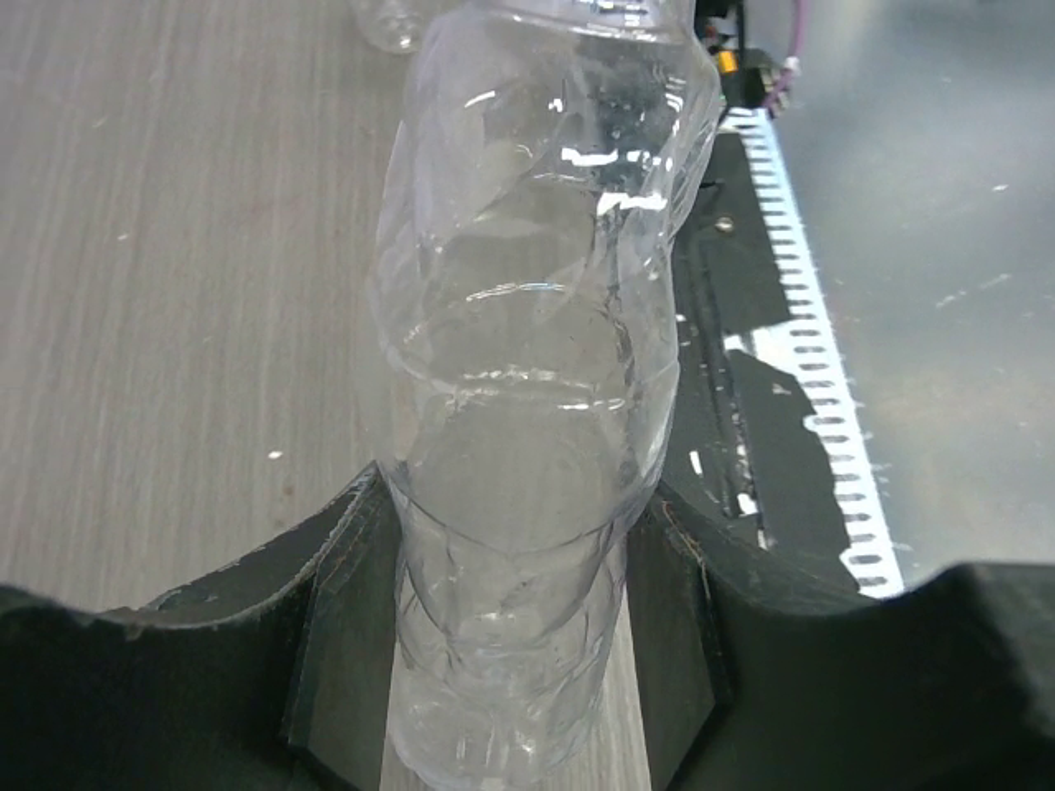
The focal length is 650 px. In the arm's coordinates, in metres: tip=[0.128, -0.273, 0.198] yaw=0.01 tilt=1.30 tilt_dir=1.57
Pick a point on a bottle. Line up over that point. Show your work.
Bottle: pixel (506, 289)
Going straight down, the gripper lands at: (514, 478)
Error right in the image ≈ -0.002 m
Error up in the image ≈ 0.012 m
Image right, in the arm's axes = (cos(yaw), sin(yaw)) = (cos(0.01), sin(0.01)) = (1.000, 0.010)
Image up, in the arm's axes = (-sin(yaw), cos(yaw)) = (-0.010, 1.000)
Move = error right · image right + error up · image up = -0.002 · (1.000, 0.010) + 0.012 · (-0.010, 1.000) = (-0.002, 0.012) m
New position = tip + move = (0.128, -0.273) + (-0.002, 0.012) = (0.126, -0.261) m
Length of the move = √((-0.002)² + 0.012²) = 0.012 m
Lined up before moving (within 0.02 m)? 0.012 < 0.02, so yes
